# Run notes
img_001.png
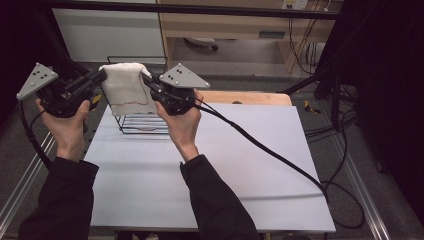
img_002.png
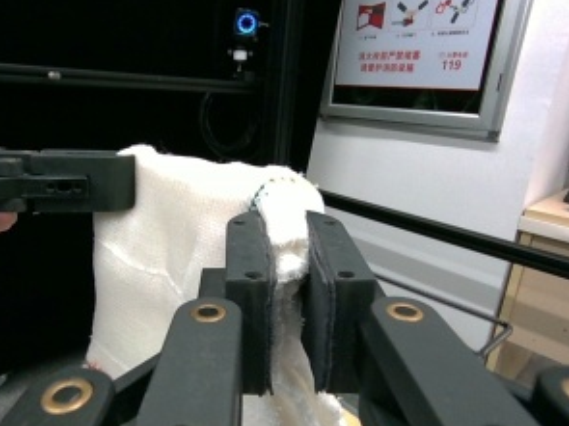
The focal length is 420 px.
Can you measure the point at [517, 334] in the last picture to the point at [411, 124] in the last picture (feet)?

2.4 feet

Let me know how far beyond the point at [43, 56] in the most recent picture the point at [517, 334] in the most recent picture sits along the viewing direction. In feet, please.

1.1 feet

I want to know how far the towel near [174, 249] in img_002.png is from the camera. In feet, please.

0.5 feet

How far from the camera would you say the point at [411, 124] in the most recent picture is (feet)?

4.6 feet

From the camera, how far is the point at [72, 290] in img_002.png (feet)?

4.5 feet

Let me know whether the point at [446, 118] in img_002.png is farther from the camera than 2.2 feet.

yes

